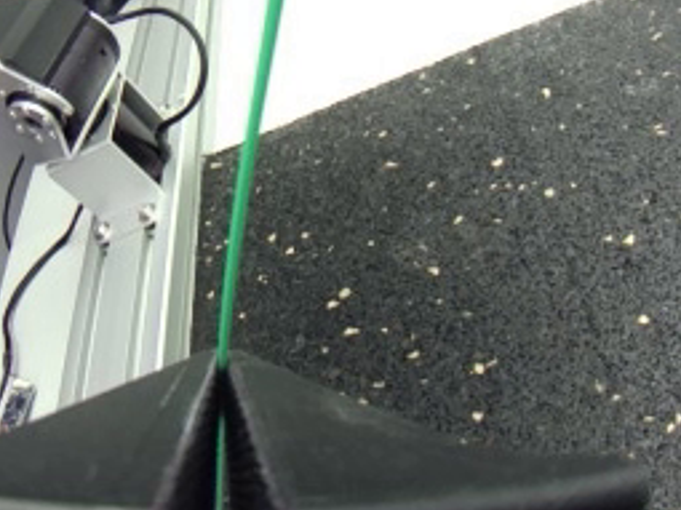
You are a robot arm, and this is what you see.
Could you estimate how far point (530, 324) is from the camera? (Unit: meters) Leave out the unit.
0.263

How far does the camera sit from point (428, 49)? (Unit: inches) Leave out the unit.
15.6

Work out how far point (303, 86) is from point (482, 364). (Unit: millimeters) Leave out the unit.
256

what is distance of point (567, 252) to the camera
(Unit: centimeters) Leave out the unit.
27.2

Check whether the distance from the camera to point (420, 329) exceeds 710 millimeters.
no

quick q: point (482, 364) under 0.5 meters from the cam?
yes

